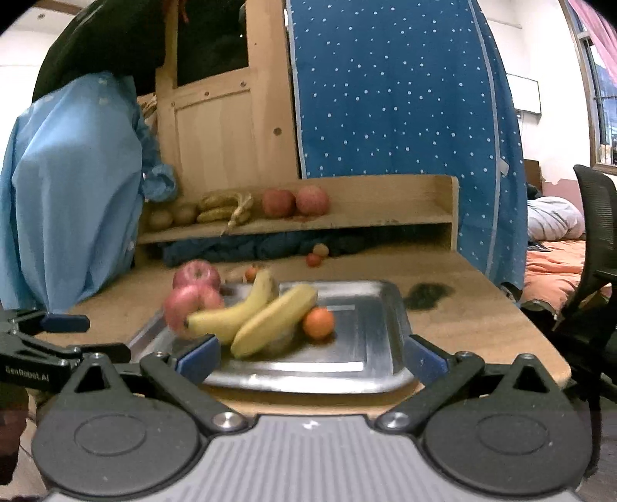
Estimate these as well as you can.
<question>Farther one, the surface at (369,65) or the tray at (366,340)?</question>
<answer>the surface at (369,65)</answer>
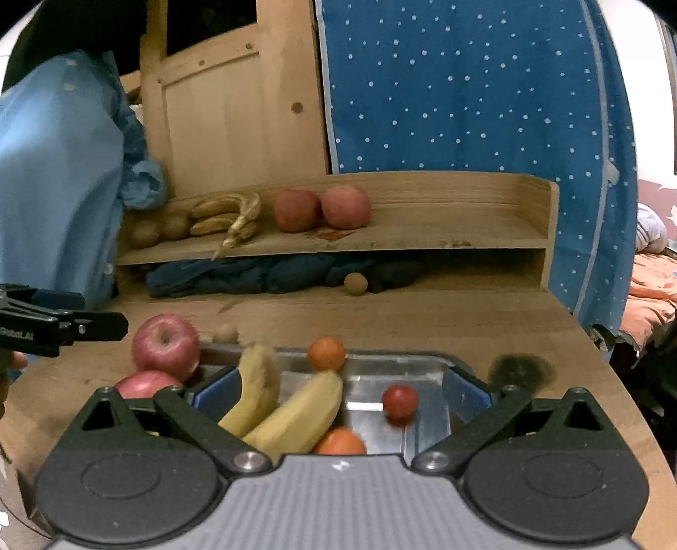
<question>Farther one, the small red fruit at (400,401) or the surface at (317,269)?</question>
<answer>the surface at (317,269)</answer>
